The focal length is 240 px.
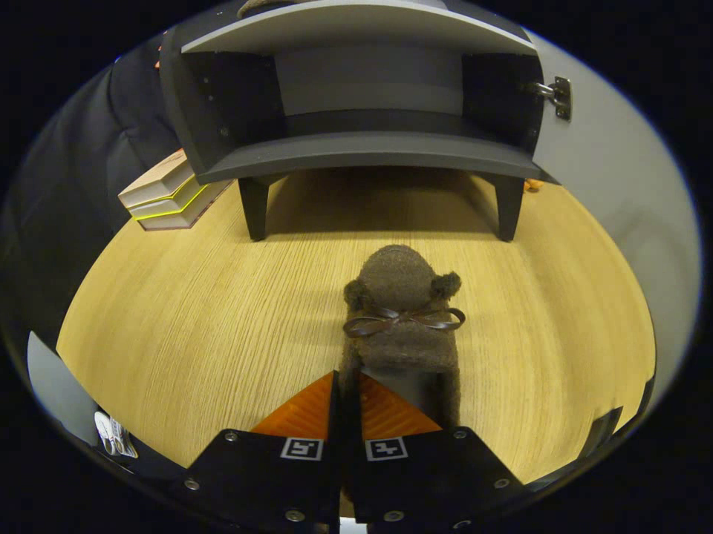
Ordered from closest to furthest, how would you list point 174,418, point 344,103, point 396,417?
point 396,417 < point 174,418 < point 344,103

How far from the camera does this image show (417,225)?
0.27 metres

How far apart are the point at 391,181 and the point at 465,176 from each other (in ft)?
0.41

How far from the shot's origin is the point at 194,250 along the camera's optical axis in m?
0.28

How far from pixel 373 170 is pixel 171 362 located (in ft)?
1.30

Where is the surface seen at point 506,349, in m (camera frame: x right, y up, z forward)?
(0.127, -0.078, 0.166)

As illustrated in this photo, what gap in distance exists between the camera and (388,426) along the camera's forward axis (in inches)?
3.15

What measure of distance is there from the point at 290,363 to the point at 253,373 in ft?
0.11

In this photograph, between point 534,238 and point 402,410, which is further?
point 534,238

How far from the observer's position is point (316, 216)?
0.29 meters

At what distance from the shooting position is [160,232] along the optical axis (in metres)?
0.32

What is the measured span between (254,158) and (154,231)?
318 mm

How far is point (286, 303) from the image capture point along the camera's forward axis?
0.705 ft

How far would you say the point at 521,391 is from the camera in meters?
0.14

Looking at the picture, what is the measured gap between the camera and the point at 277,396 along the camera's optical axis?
0.16m

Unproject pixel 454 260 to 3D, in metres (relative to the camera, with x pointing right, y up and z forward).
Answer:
(0.098, 0.008, 0.232)

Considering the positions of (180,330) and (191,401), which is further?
(180,330)
